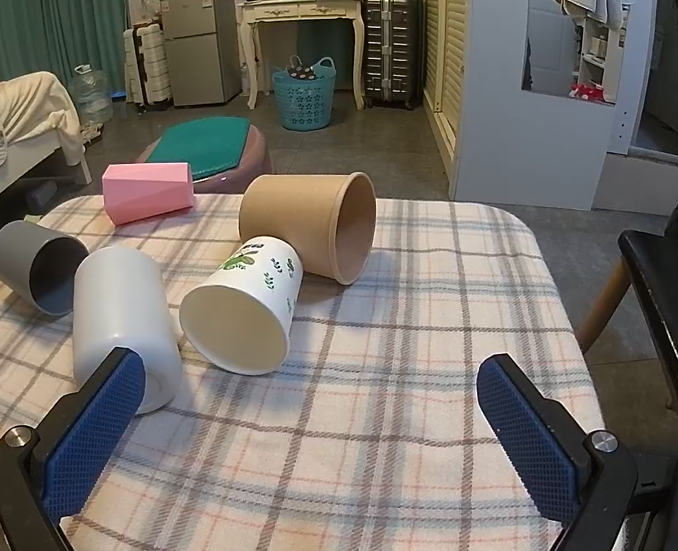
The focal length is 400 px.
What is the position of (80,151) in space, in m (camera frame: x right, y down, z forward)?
(-1.169, -0.541, 1.473)

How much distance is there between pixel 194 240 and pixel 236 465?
9.52 inches

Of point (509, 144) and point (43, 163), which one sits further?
point (43, 163)

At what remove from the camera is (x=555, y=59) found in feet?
3.503

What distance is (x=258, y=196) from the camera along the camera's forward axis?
1.000 ft

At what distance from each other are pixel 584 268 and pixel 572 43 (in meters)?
0.763

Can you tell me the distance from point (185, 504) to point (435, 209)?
0.353 meters

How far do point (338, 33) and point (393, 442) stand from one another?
2.602 meters

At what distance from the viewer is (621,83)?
1.056 metres

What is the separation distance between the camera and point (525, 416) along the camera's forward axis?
0.274 feet

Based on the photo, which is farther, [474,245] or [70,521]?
[474,245]

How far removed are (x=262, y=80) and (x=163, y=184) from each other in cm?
249.0

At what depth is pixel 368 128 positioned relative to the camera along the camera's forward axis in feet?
6.785

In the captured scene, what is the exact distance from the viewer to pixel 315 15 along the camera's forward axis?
198.8 centimetres

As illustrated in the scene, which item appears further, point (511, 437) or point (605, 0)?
point (605, 0)

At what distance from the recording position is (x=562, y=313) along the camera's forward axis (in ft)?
0.957

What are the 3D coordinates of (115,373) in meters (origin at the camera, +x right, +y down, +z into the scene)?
(-0.057, 0.027, 0.091)

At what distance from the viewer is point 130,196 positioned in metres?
0.377

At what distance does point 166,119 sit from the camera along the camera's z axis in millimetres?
2339

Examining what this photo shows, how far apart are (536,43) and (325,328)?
1280 mm

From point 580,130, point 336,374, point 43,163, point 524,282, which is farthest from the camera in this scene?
point 43,163

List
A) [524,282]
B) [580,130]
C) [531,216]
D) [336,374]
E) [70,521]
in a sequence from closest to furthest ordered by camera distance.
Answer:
[70,521], [336,374], [524,282], [580,130], [531,216]

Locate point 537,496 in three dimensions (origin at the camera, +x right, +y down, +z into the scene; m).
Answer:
(0.045, 0.051, 0.073)
